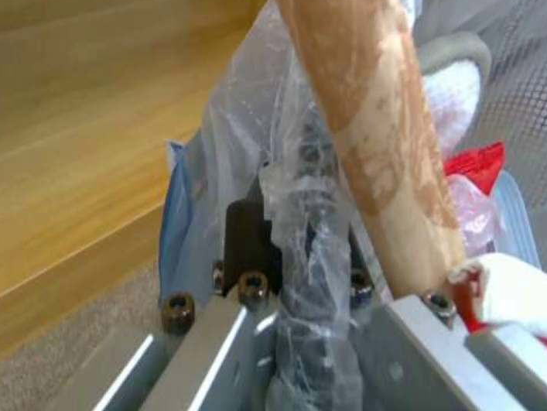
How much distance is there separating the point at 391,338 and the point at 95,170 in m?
0.40

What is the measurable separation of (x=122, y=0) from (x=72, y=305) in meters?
0.37

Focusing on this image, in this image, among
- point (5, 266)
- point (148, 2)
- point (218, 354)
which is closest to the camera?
point (218, 354)

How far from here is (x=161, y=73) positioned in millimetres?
524

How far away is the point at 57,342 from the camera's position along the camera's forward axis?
404 millimetres

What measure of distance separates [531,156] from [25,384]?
465 millimetres

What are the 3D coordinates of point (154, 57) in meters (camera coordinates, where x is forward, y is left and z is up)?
(0.537, 0.175, 0.163)

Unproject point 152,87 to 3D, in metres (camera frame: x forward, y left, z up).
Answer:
(0.507, 0.168, 0.122)

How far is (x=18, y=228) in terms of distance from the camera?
1.166 feet

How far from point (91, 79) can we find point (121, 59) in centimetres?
5.2

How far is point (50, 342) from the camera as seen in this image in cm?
40.1

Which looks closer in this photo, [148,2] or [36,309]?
[36,309]

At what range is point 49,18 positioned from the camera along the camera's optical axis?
50.4 centimetres

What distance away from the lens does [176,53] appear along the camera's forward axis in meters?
0.56

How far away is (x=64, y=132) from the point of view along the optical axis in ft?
1.40

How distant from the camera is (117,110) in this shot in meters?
0.47

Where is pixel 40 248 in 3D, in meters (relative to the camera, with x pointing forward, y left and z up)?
(0.354, 0.231, -0.032)

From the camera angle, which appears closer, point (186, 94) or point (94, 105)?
point (94, 105)

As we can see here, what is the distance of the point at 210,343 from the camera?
0.08 m

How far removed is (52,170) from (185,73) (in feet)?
0.71

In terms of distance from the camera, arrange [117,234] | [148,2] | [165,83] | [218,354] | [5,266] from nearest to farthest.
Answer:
[218,354]
[5,266]
[117,234]
[165,83]
[148,2]

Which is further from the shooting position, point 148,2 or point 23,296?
point 148,2

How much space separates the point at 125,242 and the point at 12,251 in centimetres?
11.2
